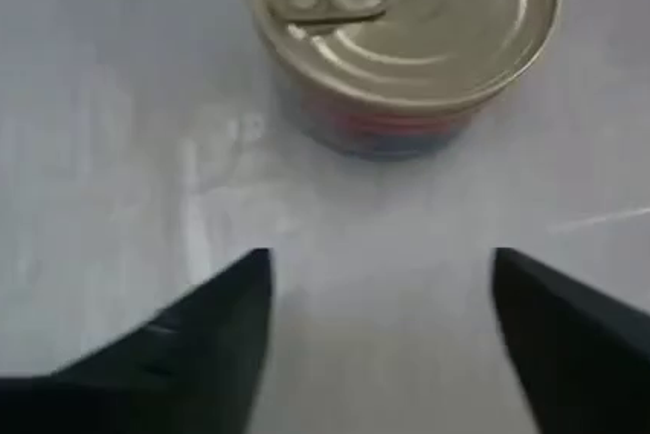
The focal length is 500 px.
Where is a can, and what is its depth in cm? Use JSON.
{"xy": [405, 3], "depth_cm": 12.6}
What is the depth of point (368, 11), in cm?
12.4
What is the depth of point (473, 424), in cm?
13.7
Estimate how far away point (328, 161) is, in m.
0.160
